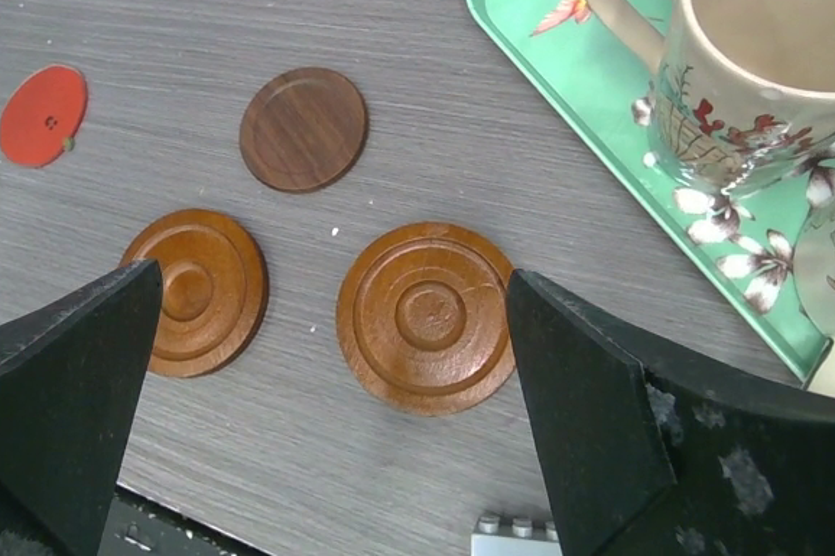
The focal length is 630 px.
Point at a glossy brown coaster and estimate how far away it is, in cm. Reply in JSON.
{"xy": [304, 126], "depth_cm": 41.7}
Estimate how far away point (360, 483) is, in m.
0.349
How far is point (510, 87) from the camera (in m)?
0.391
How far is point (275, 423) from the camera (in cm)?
37.2
